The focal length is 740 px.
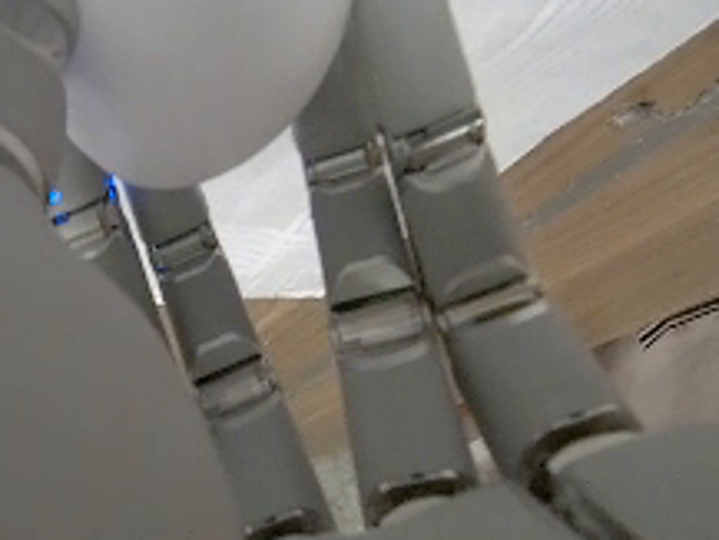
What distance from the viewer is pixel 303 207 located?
29.1 centimetres

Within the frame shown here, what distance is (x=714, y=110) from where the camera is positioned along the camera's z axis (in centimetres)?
32.5

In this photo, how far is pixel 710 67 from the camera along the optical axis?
295 millimetres

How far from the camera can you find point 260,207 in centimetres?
28.1

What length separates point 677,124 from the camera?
327 mm

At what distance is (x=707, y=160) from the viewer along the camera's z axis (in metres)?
0.370

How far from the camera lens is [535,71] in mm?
258

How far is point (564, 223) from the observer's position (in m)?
0.391

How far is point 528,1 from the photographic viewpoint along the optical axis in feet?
0.734
